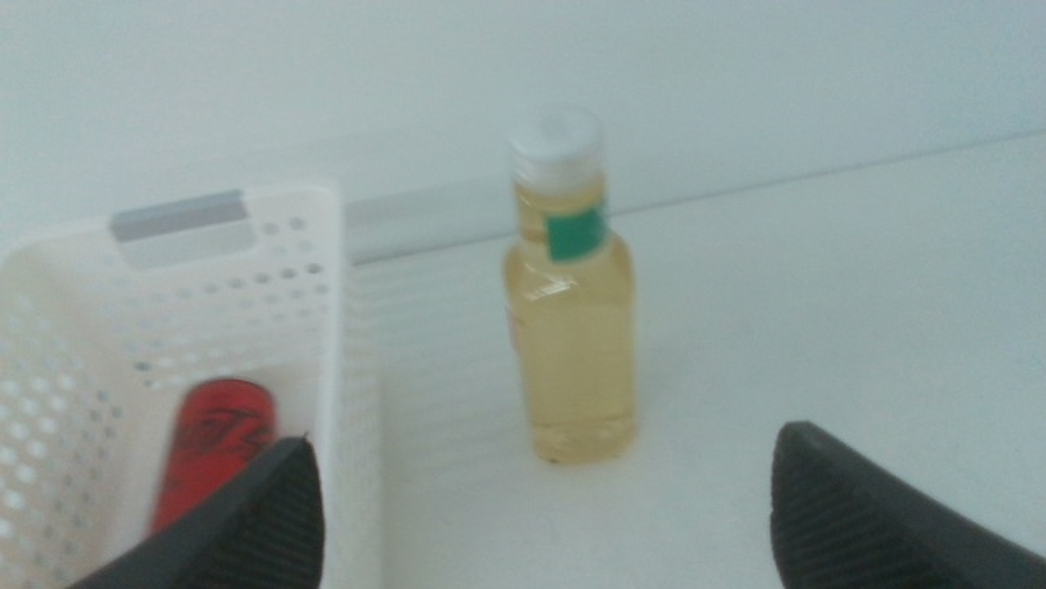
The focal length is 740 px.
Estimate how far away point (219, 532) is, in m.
0.087
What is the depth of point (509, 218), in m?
0.571
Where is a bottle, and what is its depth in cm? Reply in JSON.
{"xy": [567, 262], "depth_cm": 31.8}
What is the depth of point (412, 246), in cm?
57.4
